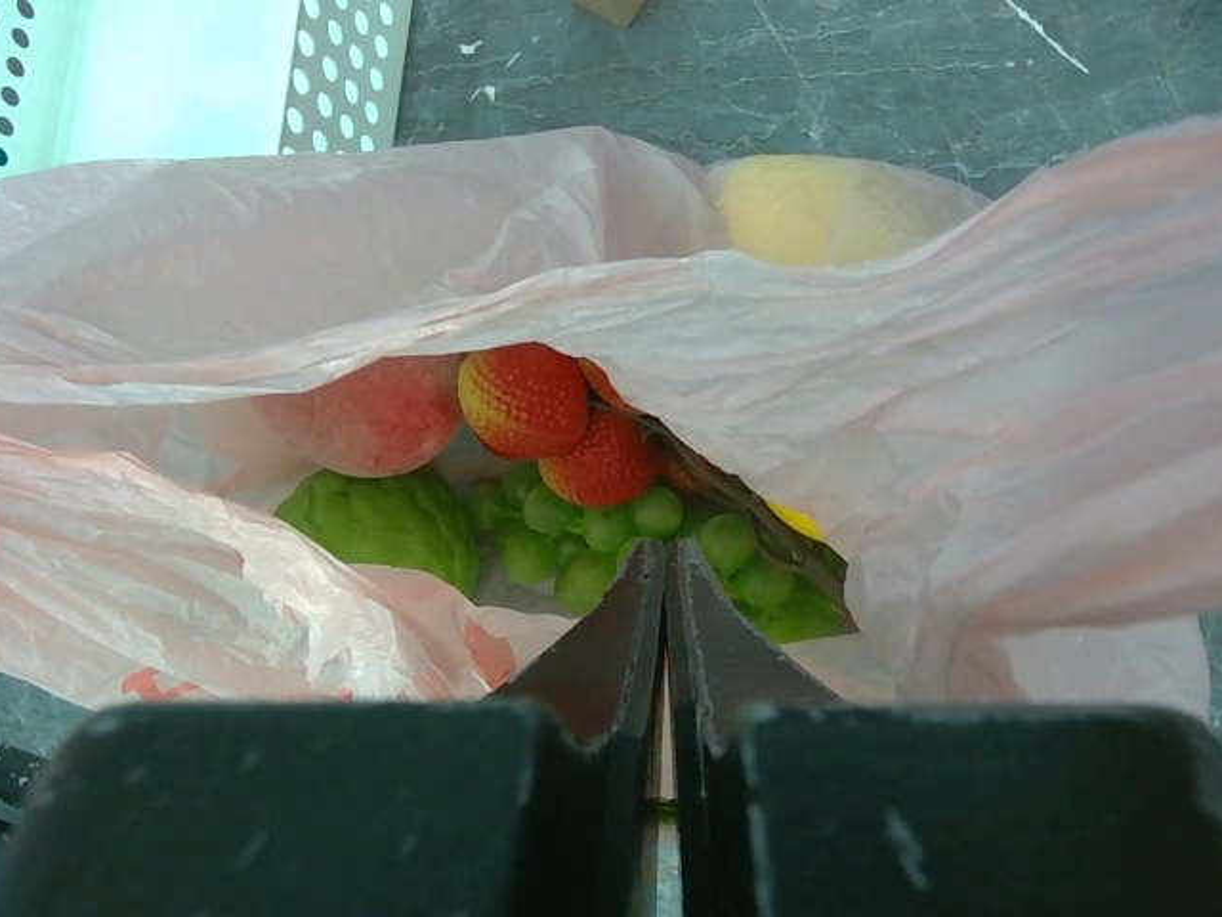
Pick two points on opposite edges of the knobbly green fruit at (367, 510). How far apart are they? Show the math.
Physical span ≈ 6.0 cm
Edge pixels: (296, 491), (475, 539)
Span in pixels = √((475 - 296)² + (539 - 491)²) = 185 px
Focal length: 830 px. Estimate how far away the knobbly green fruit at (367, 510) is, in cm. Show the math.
Distance from the camera = focal length · physical span / span in pixels = 830 · 6.0 / 185 = 26.9 cm
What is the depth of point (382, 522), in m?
0.27
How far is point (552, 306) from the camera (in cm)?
15.6
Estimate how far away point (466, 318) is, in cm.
15.6
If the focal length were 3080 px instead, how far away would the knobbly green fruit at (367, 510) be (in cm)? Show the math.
Distance from the camera = focal length · physical span / span in pixels = 3080 · 6.0 / 185 = 99.9 cm
